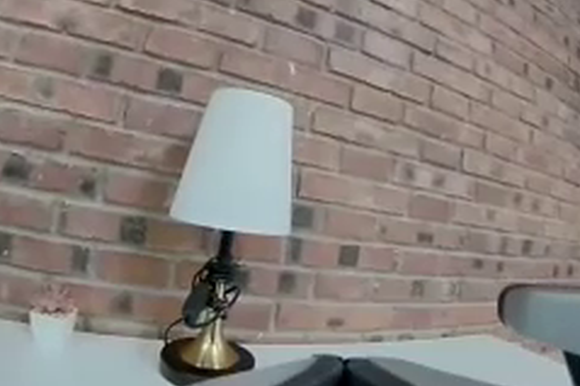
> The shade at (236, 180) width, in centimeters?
12.2 centimeters.
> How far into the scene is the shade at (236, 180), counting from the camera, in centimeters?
41.9 centimeters.
